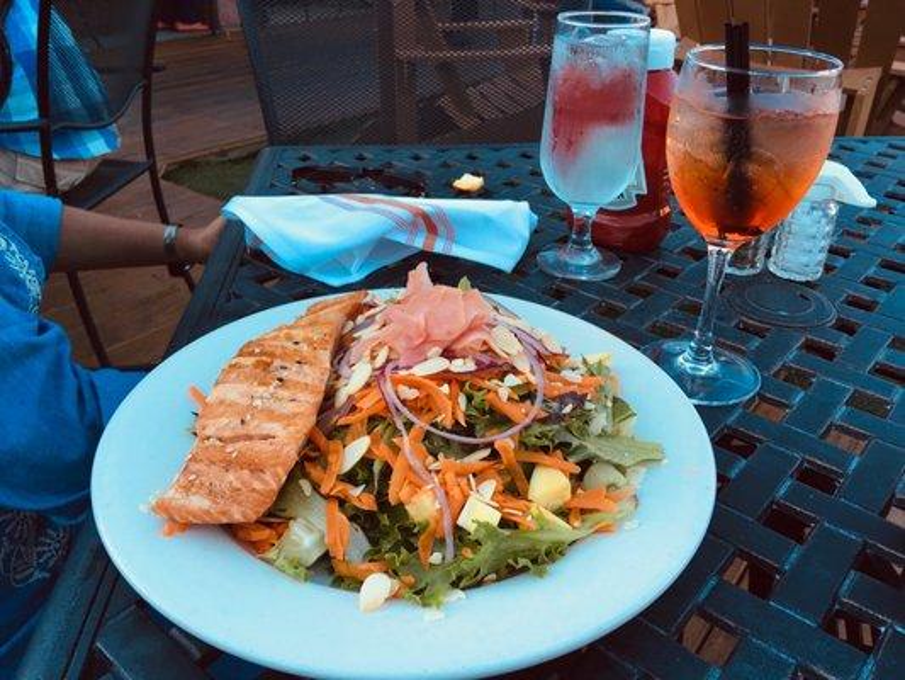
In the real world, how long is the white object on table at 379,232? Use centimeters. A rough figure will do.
Approximately 21 cm.
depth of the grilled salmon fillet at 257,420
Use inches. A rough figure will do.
That's 23 in.
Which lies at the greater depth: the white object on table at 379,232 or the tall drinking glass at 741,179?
The white object on table sits farther back.
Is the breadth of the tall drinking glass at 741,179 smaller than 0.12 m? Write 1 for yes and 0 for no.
1
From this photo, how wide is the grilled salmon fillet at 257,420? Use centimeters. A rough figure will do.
5 cm or so.
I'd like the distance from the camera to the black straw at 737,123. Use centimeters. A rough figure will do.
Around 62 cm.
